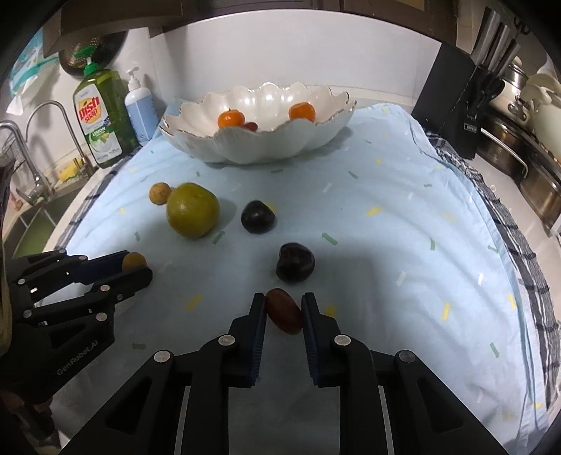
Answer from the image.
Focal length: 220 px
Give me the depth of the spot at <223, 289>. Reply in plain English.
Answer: The camera is 0.150 m from the spot at <223, 289>.
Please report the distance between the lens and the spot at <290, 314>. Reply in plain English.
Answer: Approximately 0.111 m.
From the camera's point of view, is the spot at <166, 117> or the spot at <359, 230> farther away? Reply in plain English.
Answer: The spot at <166, 117> is more distant.
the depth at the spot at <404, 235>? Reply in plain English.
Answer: Depth: 0.171 m.
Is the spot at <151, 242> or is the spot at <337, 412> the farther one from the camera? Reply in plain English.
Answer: The spot at <151, 242>, by depth.
